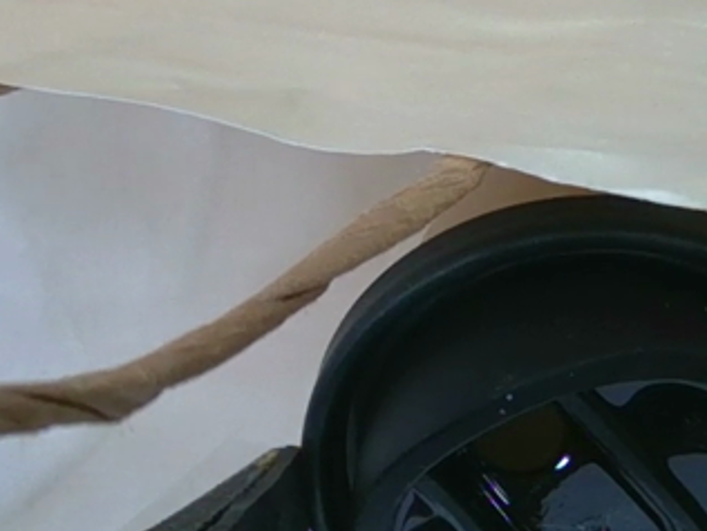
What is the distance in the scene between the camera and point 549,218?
0.419 feet

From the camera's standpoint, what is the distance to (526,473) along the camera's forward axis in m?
0.129

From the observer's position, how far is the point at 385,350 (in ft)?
0.439

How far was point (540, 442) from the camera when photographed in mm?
127

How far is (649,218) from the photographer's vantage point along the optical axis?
126 mm

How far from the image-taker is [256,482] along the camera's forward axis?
0.437ft

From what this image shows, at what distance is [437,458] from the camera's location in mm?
120

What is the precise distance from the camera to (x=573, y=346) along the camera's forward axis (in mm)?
115

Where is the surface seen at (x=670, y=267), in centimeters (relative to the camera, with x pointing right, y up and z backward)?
(4.2, 0.0, -12.4)

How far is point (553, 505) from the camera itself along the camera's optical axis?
0.130 meters
